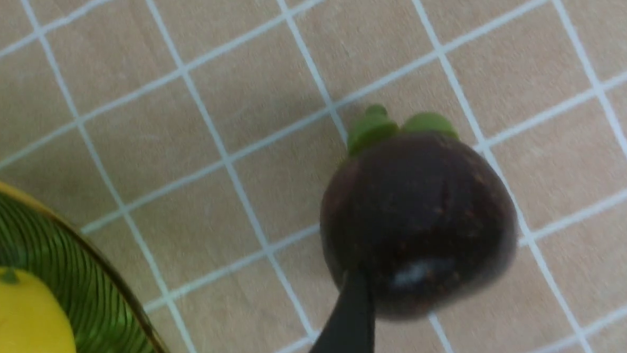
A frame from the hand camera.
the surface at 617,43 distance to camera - 188 mm.
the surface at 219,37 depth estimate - 206 mm.
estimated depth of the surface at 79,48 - 213 mm.
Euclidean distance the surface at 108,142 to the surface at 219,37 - 66 mm.
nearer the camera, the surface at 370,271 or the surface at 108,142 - The surface at 370,271.
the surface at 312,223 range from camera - 202 mm.
